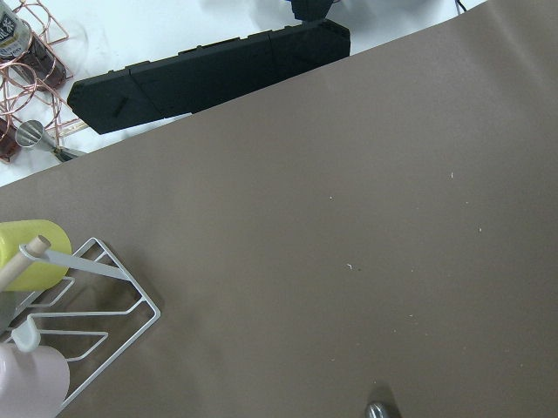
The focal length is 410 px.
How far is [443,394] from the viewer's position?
42.4 centimetres

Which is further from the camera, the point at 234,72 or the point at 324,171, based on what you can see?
the point at 234,72

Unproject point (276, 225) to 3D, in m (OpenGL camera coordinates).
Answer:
(-0.003, -0.018, -0.494)

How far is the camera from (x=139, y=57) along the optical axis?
2.297ft

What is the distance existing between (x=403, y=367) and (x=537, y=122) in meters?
0.335

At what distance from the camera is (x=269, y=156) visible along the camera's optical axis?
520 mm

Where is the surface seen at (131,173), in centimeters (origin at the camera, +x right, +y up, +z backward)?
(-19.6, 5.0, -53.6)

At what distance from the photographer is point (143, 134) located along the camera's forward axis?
0.549 metres

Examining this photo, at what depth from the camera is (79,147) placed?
0.660 metres

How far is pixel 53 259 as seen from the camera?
0.356 metres

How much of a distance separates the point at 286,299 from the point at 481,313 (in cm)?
21.4

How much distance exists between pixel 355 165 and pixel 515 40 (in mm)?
270

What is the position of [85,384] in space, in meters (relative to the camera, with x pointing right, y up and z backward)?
(-0.222, -0.199, -0.463)

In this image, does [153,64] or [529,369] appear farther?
[153,64]

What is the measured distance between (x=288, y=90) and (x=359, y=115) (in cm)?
10.2

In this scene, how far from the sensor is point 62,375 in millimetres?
389

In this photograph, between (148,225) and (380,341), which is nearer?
(380,341)

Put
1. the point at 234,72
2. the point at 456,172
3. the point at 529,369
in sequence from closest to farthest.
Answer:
the point at 529,369, the point at 456,172, the point at 234,72

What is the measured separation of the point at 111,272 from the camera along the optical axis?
0.448 metres

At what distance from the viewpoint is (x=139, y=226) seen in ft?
1.689

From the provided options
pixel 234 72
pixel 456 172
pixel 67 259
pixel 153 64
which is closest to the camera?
pixel 67 259

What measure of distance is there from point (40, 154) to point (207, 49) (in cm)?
35.0

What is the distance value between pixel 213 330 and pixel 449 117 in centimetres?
38.8
